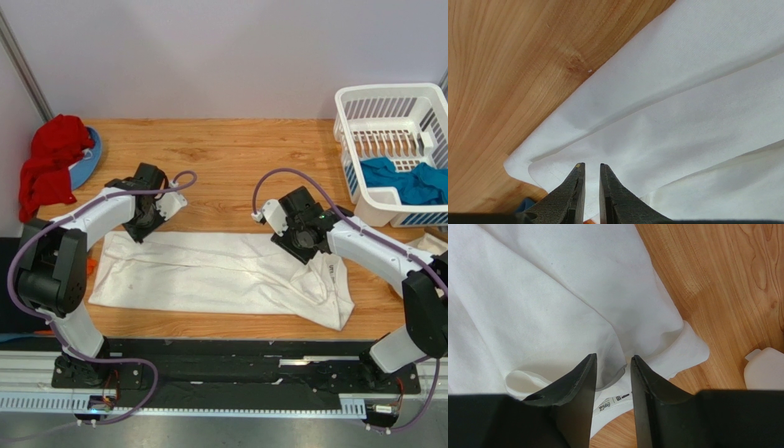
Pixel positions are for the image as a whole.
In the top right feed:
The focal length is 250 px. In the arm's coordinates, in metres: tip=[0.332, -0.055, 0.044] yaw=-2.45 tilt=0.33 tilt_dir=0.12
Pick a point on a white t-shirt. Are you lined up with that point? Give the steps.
White t-shirt: pixel (700, 114)
Where the gripper would land: (602, 145)
Gap right in the picture ~ 0.053 m
Gap up in the picture ~ 0.036 m
Picture right, in the arm's axes = (cos(yaw), sin(yaw)) = (cos(-2.45), sin(-2.45)) = (-0.770, -0.638)
Picture up, in the arm's axes = (-sin(yaw), cos(yaw)) = (0.638, -0.770)
Move = gap right * picture right + gap up * picture up = 0.053 * (-0.770, -0.638) + 0.036 * (0.638, -0.770) = (-0.018, -0.062) m
Target = tip + move = (0.332, -0.055) + (-0.018, -0.062) = (0.314, -0.117) m
Distance to move = sqrt((-0.018)**2 + (-0.062)**2) = 0.065 m
Lined up (within 0.02 m)? 0.065 >= 0.02, so no
